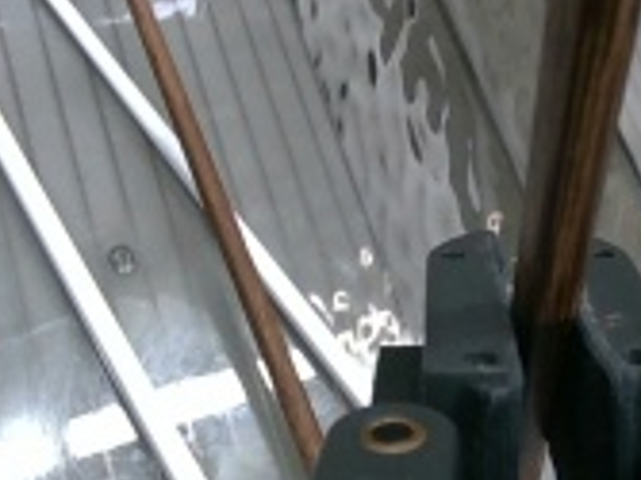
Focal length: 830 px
The range from the camera to the brown chopstick seen at (596, 28) is 6.5 centimeters.
The camera sees the surface at (320, 339) at a depth of 23.2 centimeters.
As far as I can tell, the surface at (105, 193) is 23.5 centimeters from the camera.
Along the camera's viewing axis, the surface at (424, 193) is 22.8 centimeters out.
The surface at (270, 5) is at a depth of 27.9 centimeters.
The estimated distance from the brown chopstick seen at (596, 28) to the surface at (120, 451) is 17.3 centimeters.
From the lens, the surface at (332, 305) is about 24.2 centimeters away.
